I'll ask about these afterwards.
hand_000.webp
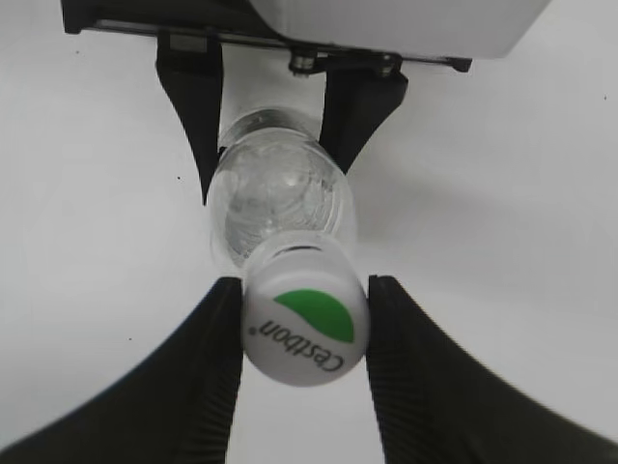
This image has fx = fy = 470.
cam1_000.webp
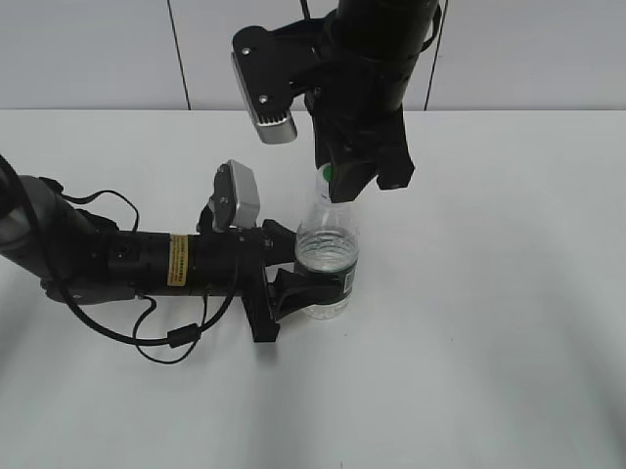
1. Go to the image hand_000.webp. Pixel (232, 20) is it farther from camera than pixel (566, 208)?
no
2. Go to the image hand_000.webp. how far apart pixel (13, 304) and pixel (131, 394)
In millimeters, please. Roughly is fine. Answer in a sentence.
Taking depth into account, pixel (13, 304) and pixel (131, 394) are 247 millimeters apart.
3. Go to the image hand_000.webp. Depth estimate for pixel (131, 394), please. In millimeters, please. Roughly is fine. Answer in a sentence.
From where the picture was taken, pixel (131, 394) is about 72 millimeters away.
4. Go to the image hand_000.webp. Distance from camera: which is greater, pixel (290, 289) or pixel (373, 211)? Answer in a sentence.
Checking pixel (290, 289) against pixel (373, 211), the farther from the camera turns out to be pixel (373, 211).
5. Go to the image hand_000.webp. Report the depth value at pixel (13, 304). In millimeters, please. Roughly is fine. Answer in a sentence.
Measured from the camera, pixel (13, 304) is 272 millimeters away.
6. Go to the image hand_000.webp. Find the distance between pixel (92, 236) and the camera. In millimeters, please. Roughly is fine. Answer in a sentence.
Seen from the camera, pixel (92, 236) lies at a depth of 270 millimeters.
